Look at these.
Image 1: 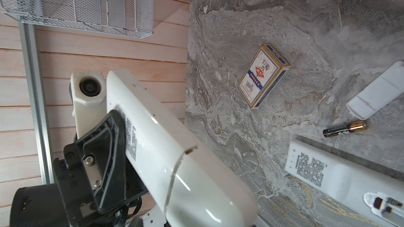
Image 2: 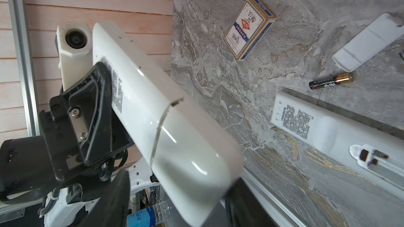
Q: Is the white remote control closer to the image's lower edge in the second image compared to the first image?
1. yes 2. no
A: 2. no
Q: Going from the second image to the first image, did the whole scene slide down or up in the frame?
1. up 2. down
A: 2. down
